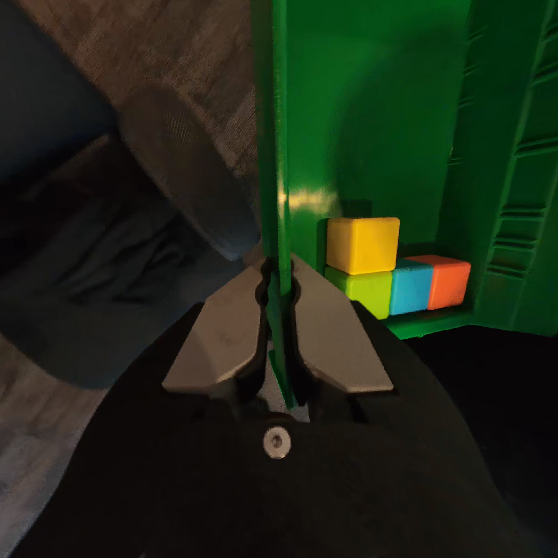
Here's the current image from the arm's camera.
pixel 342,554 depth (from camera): 37 mm
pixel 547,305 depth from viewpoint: 172 mm
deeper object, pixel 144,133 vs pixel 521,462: Pixel 144,133
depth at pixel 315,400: 72 mm
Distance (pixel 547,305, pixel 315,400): 212 mm
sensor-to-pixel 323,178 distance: 184 mm
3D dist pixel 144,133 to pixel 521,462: 533 mm
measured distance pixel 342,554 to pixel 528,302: 234 mm
